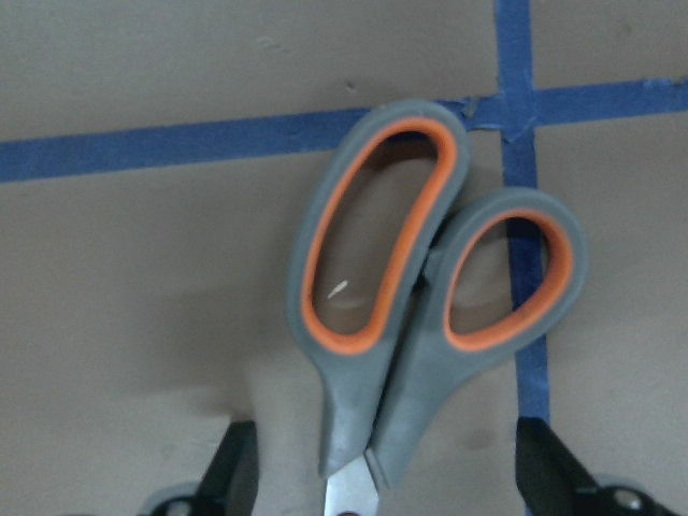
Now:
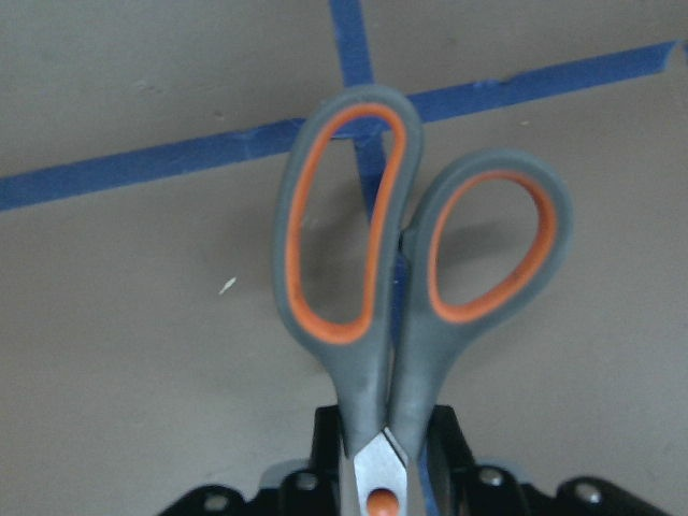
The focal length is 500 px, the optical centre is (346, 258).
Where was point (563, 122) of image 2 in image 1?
out of view
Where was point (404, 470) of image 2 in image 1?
moved
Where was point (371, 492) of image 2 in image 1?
out of view
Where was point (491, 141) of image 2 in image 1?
[655, 150]
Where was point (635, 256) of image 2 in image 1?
out of view
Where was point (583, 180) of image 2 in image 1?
out of view
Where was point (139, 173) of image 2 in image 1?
[250, 146]
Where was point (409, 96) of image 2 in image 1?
[570, 87]
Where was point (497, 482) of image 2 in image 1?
on the gripper
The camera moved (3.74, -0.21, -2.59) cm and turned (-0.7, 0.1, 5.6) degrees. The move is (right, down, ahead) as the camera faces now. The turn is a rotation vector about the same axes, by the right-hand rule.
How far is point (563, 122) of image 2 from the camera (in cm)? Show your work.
Match in image 1: out of view, so can't triangulate
Depth ≈ 17.6 cm
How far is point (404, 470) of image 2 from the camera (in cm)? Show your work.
Match in image 1: it moved, so can't triangulate
Depth ≈ 14.7 cm
